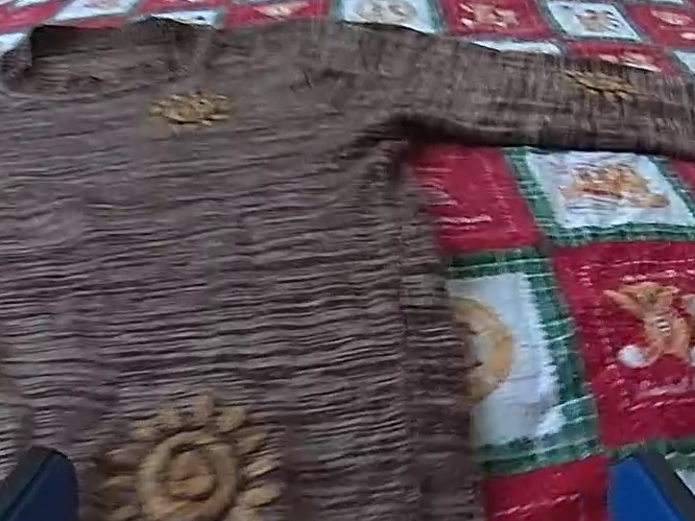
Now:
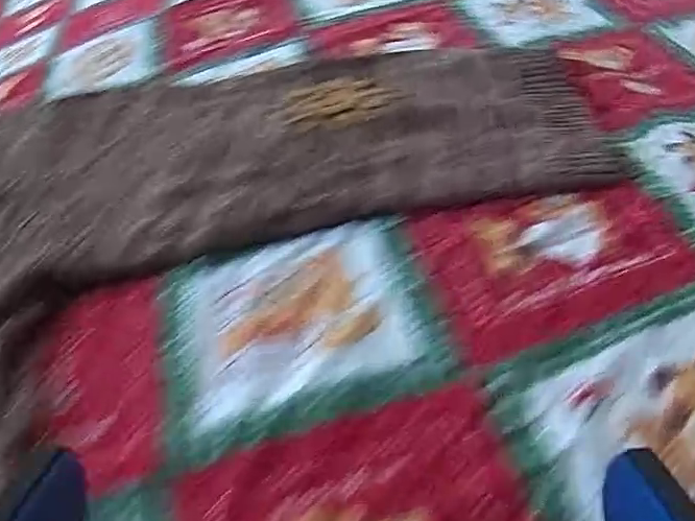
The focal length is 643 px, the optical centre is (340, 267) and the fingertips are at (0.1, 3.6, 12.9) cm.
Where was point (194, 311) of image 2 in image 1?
[539, 170]
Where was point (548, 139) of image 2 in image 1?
out of view
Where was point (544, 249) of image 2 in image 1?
out of view
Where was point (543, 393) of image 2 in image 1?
out of view
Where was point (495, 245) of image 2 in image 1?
out of view
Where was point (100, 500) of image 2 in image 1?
[493, 256]
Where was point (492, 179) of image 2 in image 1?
out of view
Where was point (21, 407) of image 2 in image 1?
[411, 194]
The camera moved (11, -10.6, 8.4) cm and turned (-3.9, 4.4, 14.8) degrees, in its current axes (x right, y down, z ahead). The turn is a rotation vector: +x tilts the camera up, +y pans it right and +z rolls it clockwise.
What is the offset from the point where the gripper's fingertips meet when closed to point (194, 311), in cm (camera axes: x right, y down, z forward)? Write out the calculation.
Same point in image 1: (539, 170)
Lens distortion: small
With the camera's turn undone = (539, 170) rotated by (3.9, -4.4, -14.8) degrees = (453, 86)
Parallax in x = 453 - 194 = 259 px
Pixels from centre = 453 - 340 = 113 px
Depth = (focal length × move right - pixels from centre × move ahead) / parallax = (643 × 11 - 113 × 8.4) / 259 = (7073 - 949.2) / 259 = 6123.8 / 259 = 23.6 cm
Right of the camera = (x - centre x) × depth / focal length = (194 - 340) × 23.6 / 643 = -5.4 cm
Down from the camera = (y - centre y) × depth / focal length = (311 - 267) × 23.6 / 643 = 1.6 cm
From the fingertips = (right, down, depth) - fingertips = (-5.4, 1.6, 23.6) - (0.1, 3.6, 12.9) = (-5.5, -2.0, 10.7) cm
Is that point where the fingertips would close? no
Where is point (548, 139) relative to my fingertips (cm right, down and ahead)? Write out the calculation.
Same point in image 1: out of view, so can't triangulate
Estimated depth ≈ 26.3 cm
Right of the camera ≈ 9.0 cm
Down from the camera ≈ -5.5 cm
From the fingertips = (right, down, depth) - fingertips = (9.0, -5.5, 26.3) - (0.1, 3.6, 12.9) = (8.9, -9.1, 13.4) cm
Is that point where the fingertips would close? no
